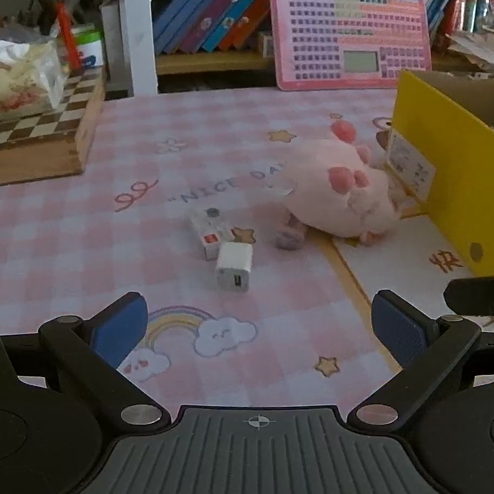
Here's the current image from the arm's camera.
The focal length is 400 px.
Query: 10mm of clearance, enough for the white charger at (236,257)?
Result: no
Query: real length of the white charger at (236,257)? [millimetres]
Result: 37mm
Query: If I'm looking through this camera, how far away is the white charger at (236,257)? [millimetres]
Result: 298mm
Query: What's the z-distance of the yellow box at (473,181) from the camera? [millimetres]
Result: 312mm
